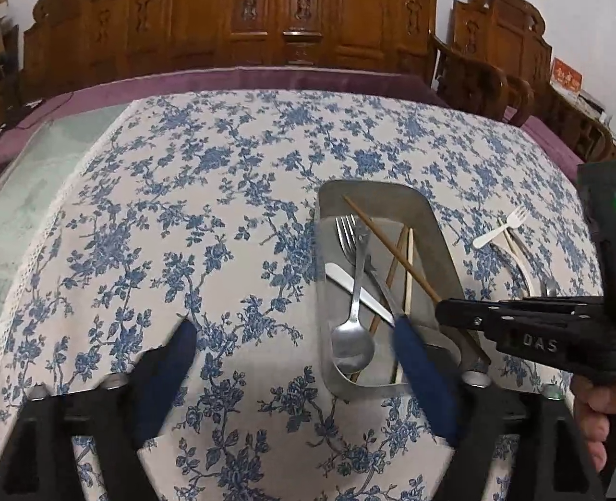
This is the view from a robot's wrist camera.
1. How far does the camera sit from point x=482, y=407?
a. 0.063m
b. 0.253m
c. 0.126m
a
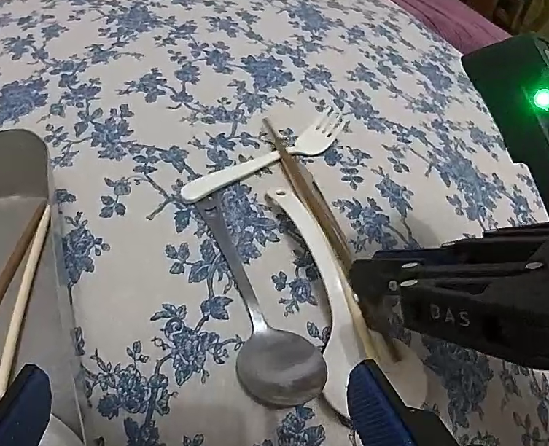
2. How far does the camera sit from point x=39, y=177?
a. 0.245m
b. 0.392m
a
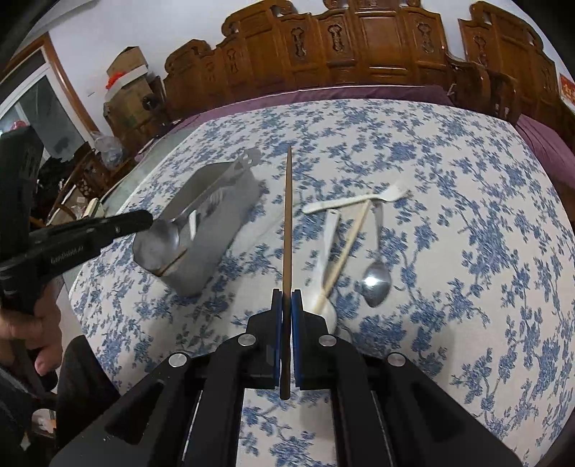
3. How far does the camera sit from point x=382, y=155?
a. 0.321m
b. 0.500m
a
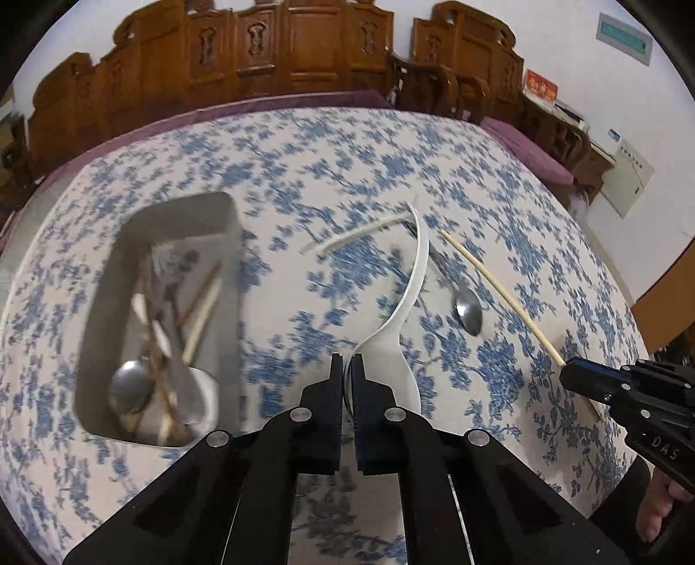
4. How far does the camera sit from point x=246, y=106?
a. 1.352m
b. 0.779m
b
